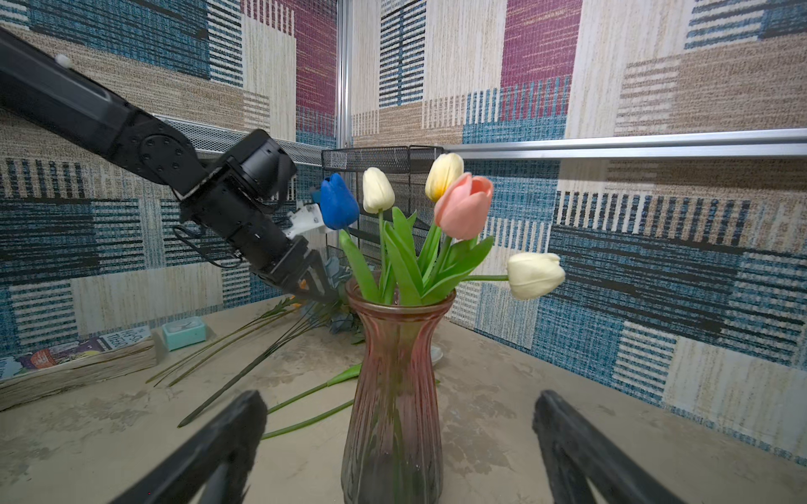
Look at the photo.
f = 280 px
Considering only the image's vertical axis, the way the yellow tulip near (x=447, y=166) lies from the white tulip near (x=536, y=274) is up.
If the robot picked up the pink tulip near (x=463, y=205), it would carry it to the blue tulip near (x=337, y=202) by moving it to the left in the frame.
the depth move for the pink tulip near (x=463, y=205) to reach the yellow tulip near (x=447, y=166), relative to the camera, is farther
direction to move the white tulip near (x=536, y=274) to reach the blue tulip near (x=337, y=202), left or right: left
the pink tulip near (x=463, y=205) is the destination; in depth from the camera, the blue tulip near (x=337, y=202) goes closer
